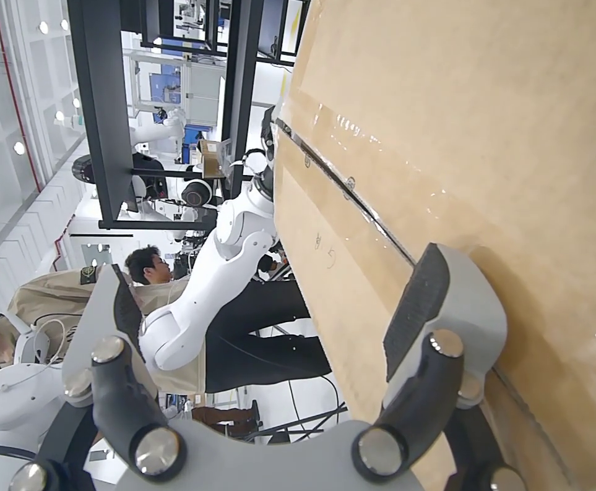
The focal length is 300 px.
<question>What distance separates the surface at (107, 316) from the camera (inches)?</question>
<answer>Close to 3.5 in.</answer>
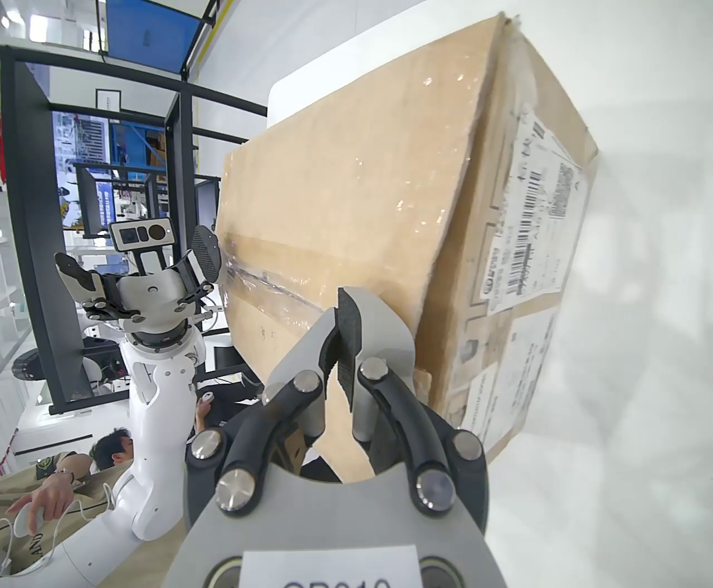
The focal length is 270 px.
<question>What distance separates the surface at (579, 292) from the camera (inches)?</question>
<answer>Close to 7.7 in.</answer>
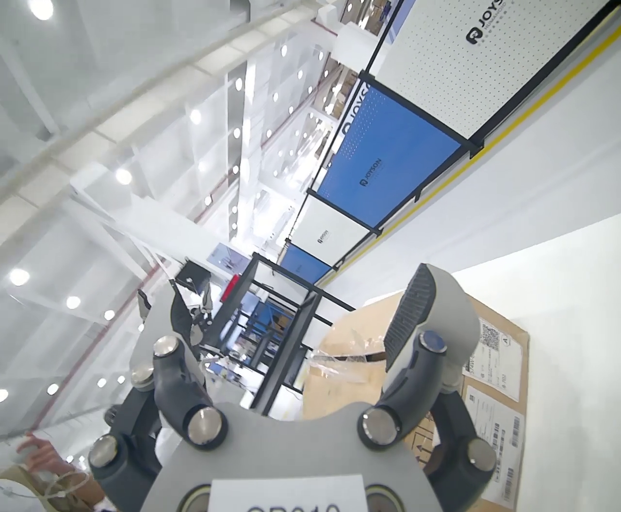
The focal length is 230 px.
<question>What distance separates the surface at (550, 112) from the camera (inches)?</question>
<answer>Close to 50.3 in.</answer>
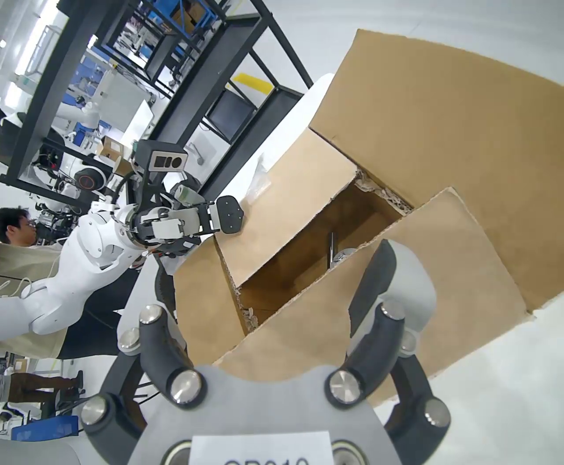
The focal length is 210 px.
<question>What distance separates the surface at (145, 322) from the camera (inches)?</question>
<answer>Close to 2.9 in.</answer>
